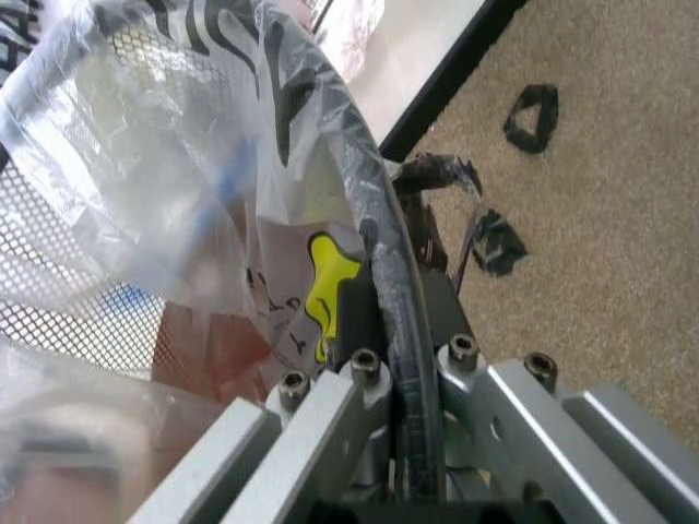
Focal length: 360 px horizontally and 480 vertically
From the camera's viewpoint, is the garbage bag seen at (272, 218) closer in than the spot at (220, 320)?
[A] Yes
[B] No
A

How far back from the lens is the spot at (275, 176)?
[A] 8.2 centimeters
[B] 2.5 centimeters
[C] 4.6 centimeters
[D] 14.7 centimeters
D

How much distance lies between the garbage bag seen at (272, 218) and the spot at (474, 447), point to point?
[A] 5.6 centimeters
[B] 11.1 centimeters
B

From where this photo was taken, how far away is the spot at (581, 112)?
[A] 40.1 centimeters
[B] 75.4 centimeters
A

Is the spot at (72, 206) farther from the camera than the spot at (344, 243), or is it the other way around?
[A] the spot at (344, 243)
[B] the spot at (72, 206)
B

